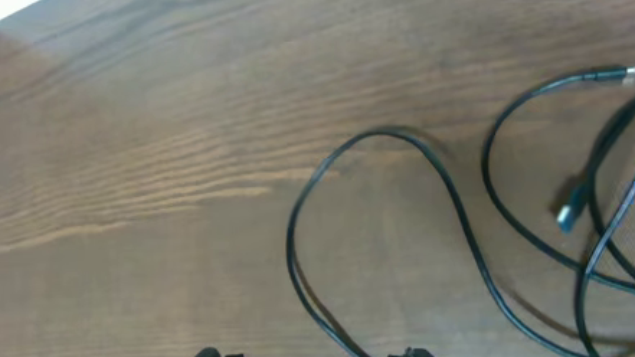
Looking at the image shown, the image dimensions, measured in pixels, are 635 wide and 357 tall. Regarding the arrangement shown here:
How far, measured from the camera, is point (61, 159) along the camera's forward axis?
52.4 cm

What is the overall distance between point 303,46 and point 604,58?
0.784 feet

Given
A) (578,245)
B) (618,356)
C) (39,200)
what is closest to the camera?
(618,356)

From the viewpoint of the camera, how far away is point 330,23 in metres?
0.431

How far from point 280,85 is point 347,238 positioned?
160mm

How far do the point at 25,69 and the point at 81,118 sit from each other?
0.498 feet

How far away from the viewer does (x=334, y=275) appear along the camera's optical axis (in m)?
0.352

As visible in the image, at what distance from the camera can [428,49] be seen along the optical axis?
382 mm

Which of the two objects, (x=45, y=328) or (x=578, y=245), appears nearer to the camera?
(x=578, y=245)

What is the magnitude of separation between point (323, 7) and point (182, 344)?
0.324 m

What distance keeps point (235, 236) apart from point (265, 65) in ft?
0.538

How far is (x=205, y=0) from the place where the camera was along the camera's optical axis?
50.8 cm

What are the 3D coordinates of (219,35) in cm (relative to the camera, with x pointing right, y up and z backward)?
(-9.9, 14.4, -48.2)

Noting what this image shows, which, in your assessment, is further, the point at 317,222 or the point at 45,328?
the point at 45,328

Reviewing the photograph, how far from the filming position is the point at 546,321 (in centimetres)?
28.8

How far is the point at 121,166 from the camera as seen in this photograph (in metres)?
0.481

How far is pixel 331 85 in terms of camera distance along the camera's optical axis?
40.9cm

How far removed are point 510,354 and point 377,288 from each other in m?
0.097

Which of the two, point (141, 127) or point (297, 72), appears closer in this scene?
point (297, 72)

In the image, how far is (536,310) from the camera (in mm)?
292

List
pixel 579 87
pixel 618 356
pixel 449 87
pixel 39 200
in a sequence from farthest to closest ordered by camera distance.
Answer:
pixel 39 200
pixel 449 87
pixel 579 87
pixel 618 356

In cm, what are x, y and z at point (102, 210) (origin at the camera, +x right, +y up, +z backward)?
(-21.8, -3.3, -47.2)

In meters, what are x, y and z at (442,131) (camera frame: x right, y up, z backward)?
(0.094, 0.035, -0.356)
